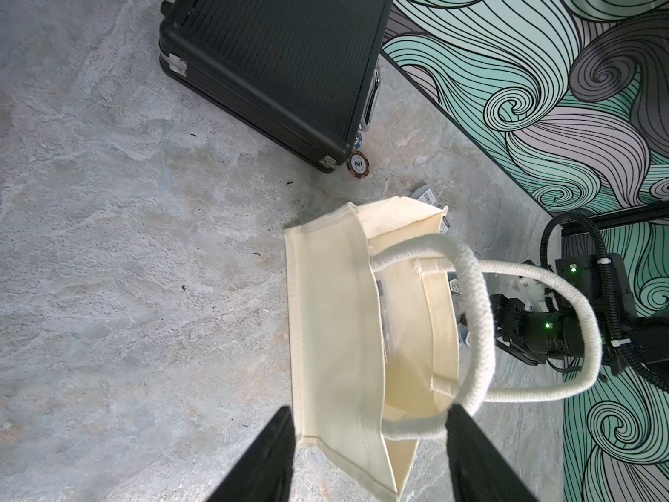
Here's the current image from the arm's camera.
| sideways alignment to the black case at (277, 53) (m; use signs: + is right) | -0.104 |
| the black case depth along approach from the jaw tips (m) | 0.318 |
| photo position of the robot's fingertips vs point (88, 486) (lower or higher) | higher |
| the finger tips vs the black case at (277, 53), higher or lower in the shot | lower |
